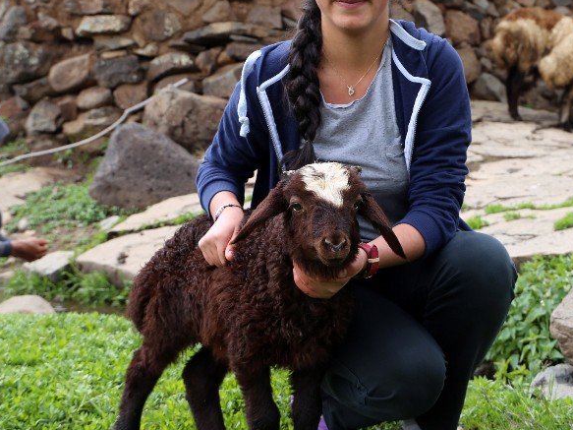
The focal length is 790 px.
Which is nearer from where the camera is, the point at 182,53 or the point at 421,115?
the point at 421,115

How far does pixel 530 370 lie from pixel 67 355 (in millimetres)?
2397

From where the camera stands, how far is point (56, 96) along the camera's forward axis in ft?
36.6

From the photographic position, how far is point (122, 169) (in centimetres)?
883

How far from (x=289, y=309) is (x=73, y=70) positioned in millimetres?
9138

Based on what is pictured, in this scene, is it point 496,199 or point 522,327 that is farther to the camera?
point 496,199

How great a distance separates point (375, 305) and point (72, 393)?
5.24 feet

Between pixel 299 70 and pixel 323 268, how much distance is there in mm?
827

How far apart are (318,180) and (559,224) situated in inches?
151

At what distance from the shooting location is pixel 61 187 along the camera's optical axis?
992cm

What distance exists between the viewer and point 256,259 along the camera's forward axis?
2642mm

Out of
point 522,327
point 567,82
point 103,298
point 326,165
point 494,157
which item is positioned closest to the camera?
point 326,165

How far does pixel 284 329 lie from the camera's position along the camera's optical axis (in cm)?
254

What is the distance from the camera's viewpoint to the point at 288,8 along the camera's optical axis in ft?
34.9

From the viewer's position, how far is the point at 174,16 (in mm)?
10457

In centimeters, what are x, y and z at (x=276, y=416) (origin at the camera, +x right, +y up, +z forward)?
(-3, -66, 266)

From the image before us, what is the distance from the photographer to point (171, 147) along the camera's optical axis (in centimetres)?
902

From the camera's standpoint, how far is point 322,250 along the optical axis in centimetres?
222

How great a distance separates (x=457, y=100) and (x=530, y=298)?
208 centimetres

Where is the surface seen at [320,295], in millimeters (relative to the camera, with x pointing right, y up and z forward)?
(110, -252, 2492)

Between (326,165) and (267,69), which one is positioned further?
(267,69)

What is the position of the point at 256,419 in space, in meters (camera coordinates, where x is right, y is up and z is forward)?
(-0.10, -0.67, 2.64)

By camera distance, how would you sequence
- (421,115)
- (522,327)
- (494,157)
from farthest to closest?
(494,157)
(522,327)
(421,115)
